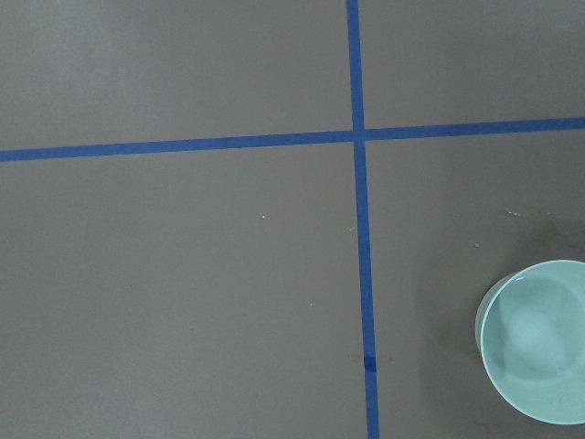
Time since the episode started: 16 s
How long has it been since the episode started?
It has been 16 seconds since the episode started.

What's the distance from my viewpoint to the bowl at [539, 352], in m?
0.355 m, roughly.

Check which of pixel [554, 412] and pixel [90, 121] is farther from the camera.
The more distant is pixel [90, 121].

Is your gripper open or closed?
Can't tell; the gripper isn't in view.

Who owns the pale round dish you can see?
Can't tell from the photo.

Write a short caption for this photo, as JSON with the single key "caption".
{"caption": "A pale green round dish on a grey surface marked with crossing blue lines"}

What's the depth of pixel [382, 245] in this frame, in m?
Somewhere near 0.370 m.

